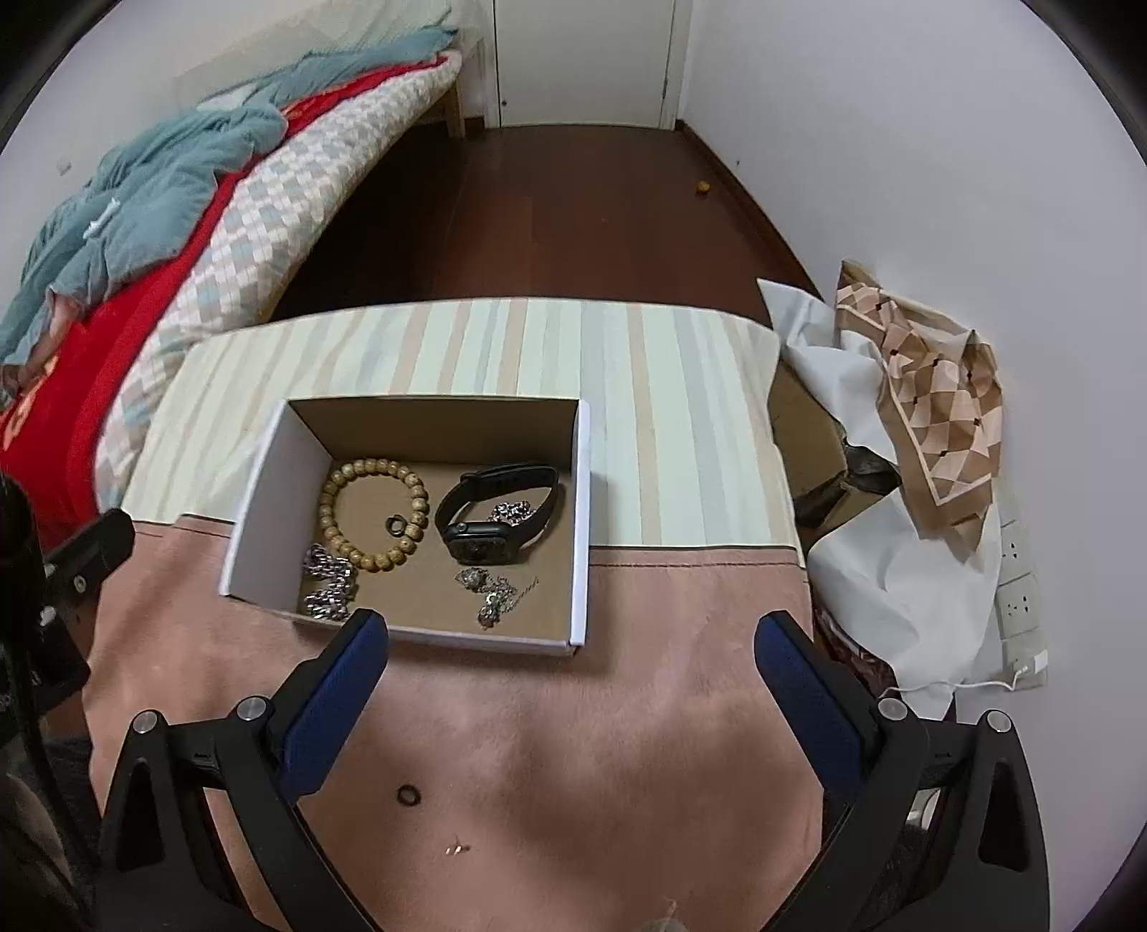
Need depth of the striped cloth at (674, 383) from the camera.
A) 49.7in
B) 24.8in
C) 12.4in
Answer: C) 12.4in
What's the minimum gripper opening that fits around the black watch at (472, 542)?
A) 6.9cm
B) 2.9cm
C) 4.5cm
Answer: A) 6.9cm
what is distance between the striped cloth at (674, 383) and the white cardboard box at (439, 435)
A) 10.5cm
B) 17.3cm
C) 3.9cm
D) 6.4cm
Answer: B) 17.3cm
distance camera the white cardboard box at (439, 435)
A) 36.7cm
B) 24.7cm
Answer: B) 24.7cm
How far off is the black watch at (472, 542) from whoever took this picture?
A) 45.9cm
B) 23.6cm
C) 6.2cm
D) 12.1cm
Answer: B) 23.6cm
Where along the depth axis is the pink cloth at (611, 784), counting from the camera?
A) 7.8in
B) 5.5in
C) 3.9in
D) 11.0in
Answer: A) 7.8in
